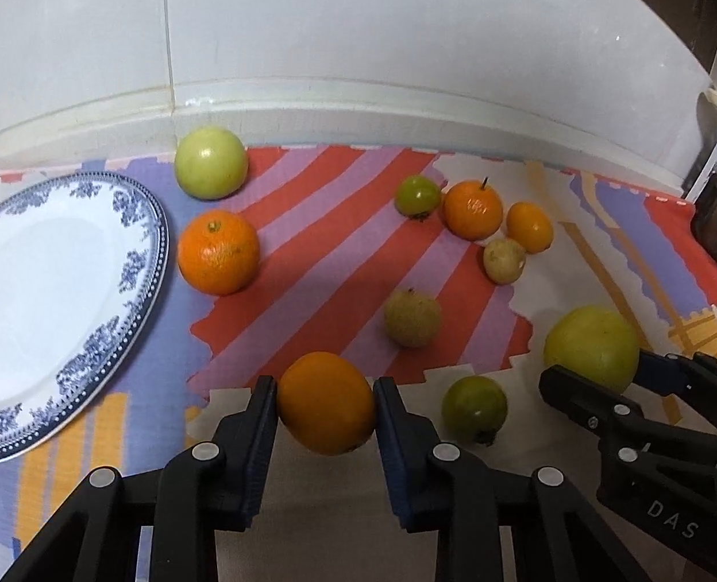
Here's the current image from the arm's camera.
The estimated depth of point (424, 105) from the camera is 26 cm.
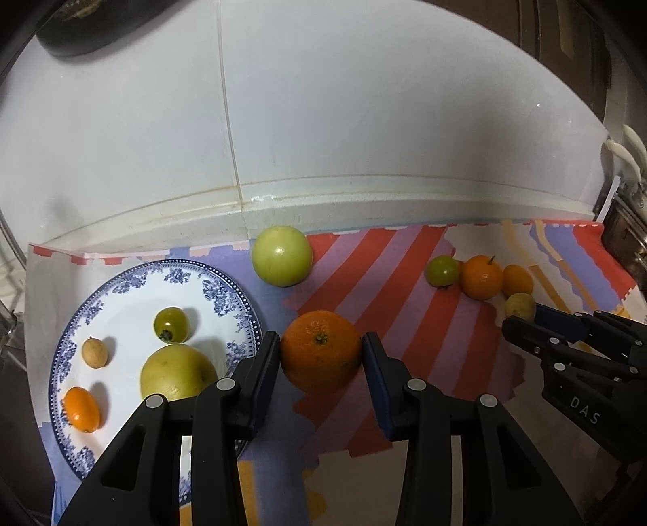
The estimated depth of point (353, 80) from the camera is 15 cm.
